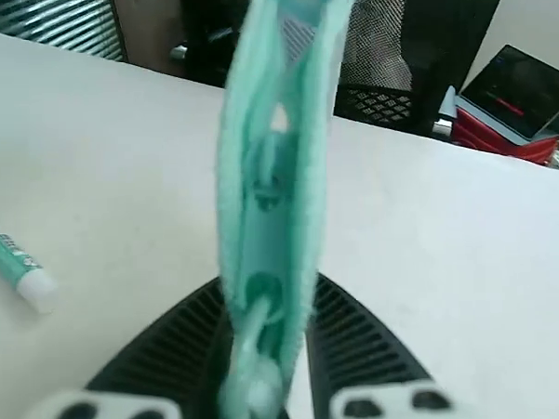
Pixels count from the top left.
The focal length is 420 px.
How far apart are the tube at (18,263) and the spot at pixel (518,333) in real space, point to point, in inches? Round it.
14 in
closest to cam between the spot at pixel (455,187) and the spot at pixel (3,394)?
the spot at pixel (3,394)
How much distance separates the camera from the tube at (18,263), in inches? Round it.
11 in
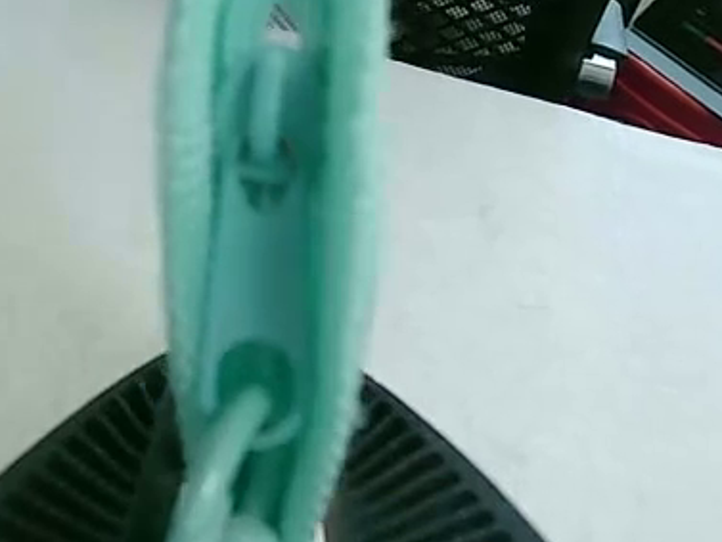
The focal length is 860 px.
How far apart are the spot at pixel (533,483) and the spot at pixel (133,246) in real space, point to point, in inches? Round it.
6 in
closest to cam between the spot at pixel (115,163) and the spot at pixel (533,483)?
the spot at pixel (533,483)
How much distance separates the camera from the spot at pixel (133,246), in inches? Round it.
12 in
